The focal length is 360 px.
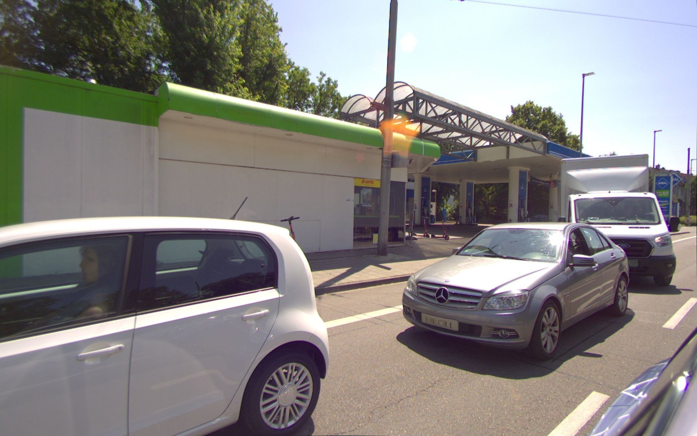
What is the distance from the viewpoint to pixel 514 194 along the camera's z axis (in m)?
26.4

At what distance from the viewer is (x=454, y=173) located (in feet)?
109

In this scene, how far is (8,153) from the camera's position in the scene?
6.60 m

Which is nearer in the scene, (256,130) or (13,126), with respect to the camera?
(13,126)

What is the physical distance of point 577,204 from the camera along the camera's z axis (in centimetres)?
946

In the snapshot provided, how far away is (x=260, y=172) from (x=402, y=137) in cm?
493

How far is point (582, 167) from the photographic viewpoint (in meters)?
11.0

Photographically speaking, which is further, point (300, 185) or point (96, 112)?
point (300, 185)

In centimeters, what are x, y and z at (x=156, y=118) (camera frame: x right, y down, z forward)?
(-426, -208, 817)

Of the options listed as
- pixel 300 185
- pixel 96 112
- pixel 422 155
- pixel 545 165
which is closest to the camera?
pixel 96 112

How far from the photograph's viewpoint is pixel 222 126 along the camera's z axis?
9231 millimetres

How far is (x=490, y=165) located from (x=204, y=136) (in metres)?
22.7

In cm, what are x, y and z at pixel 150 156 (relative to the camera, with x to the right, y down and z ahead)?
(-435, -123, 810)

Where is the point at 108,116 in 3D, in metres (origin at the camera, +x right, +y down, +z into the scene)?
(-4.95, -1.97, 7.58)

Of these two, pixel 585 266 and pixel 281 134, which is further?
pixel 281 134

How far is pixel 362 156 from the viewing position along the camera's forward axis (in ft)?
41.0

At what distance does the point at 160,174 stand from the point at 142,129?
3.38 ft

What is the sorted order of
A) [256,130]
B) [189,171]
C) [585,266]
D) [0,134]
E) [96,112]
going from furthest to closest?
[256,130] > [189,171] > [96,112] > [0,134] > [585,266]

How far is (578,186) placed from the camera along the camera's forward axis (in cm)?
1050

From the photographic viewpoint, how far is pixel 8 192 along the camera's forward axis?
6615mm

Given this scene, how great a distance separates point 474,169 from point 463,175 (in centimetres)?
580

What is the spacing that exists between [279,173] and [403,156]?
3.92 meters

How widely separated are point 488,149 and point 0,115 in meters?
23.4
